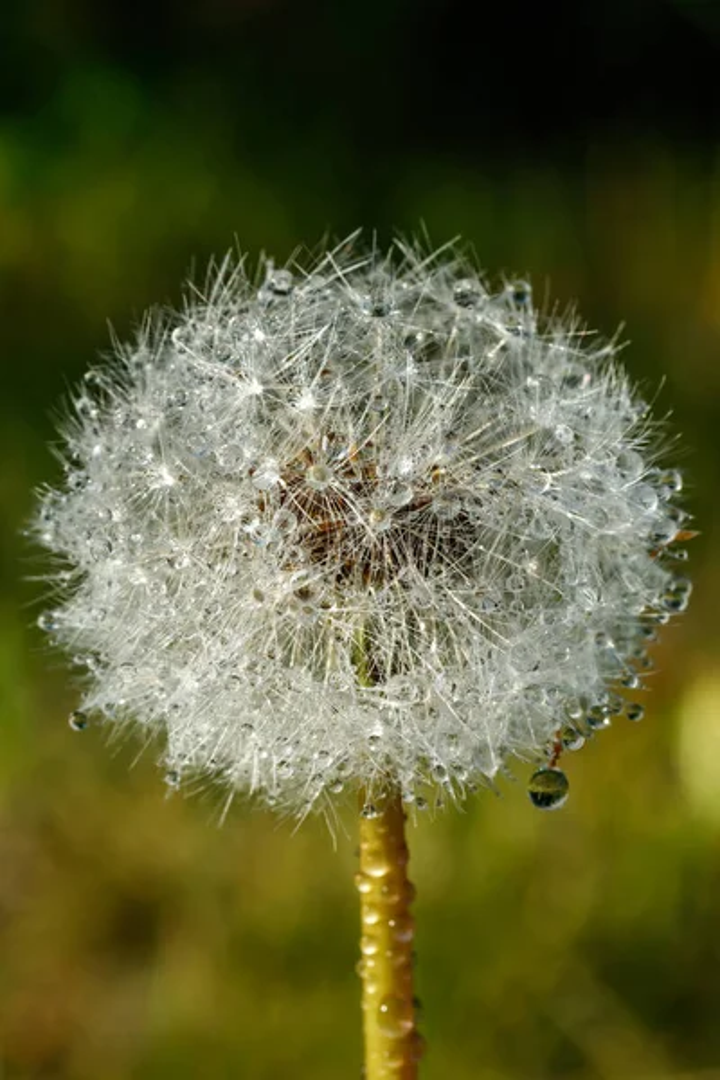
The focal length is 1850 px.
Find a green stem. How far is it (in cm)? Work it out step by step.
Position in the image: (384, 926)
Endpoints: (362, 627), (395, 1077)
Apparent span = sqrt((395 - 362)**2 + (1077 - 627)**2) = 451 px
True span ~ 3.1 cm
Distance from the camera = focal length * true span / apparent span = 1850 * 3.1 / 451 = 12.7 cm
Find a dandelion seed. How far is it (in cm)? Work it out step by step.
Position in the image: (360, 531)
Endpoints: (42, 542), (684, 515)
Apparent span = sqrt((684 - 42)**2 + (542 - 515)**2) = 643 px
True span ~ 4.4 cm
Distance from the camera = focal length * true span / apparent span = 1850 * 4.4 / 643 = 12.7 cm
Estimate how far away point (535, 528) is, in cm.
12.6
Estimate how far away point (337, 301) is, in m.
0.134
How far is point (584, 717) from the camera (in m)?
0.127
